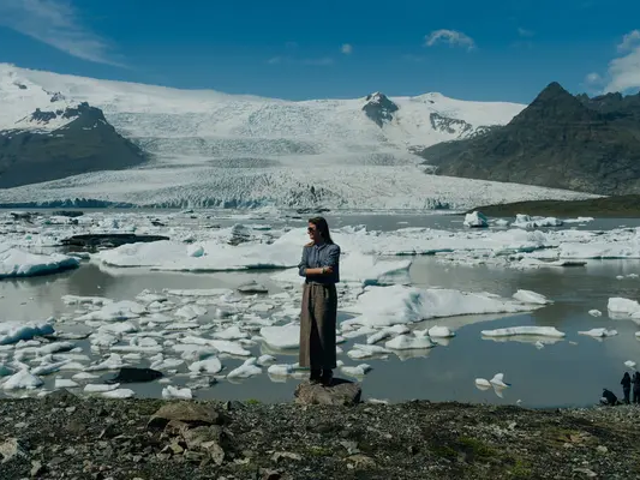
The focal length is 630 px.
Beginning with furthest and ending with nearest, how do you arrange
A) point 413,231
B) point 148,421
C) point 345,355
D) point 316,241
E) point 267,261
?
point 413,231 > point 267,261 > point 345,355 > point 316,241 > point 148,421

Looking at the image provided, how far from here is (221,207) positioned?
6073 centimetres

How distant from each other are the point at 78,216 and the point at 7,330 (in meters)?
42.6

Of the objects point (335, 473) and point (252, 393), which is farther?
point (252, 393)

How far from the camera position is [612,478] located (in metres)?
3.96

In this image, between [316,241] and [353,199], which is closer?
[316,241]

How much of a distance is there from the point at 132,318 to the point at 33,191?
58.5 meters

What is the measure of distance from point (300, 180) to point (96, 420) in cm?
5913

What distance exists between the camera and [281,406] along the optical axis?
5.57 meters

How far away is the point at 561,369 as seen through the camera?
913 cm

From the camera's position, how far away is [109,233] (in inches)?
1321

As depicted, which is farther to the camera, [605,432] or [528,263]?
[528,263]

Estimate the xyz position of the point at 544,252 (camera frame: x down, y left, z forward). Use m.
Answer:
(0.54, -9.54, 27.11)

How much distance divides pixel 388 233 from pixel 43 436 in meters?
31.8

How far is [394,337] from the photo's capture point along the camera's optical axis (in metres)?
10.9

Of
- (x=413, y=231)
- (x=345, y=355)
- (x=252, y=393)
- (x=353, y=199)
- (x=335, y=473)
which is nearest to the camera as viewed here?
(x=335, y=473)

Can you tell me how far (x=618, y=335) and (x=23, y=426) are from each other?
33.6 ft

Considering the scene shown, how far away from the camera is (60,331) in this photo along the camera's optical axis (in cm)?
1134

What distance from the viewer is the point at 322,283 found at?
5.53 metres

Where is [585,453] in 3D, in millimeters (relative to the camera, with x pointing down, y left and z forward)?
(1470, -1830, 4404)

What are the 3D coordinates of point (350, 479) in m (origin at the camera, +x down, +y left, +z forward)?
(1.39, -0.17, 3.68)

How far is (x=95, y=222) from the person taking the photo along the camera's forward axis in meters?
43.2

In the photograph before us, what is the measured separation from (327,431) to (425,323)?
8.09 meters
